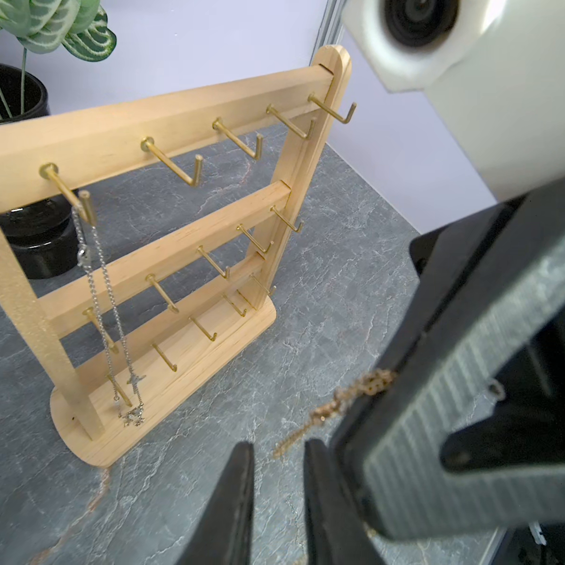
To bring the tool in line with the glossy black pot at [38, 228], nudge it left.
In the pointing direction, the distance still to close between the jaws and the brass hook at [148, 148] is 9 centimetres.
For the fingers to point right at the brass hook at [148, 148], the wrist-cam view says move up.
Only counting the approach direction, the glossy black pot is forward of the fingertip plane by 24 centimetres.
To bring the tool in line with the brass hook at [148, 148], nudge it left.
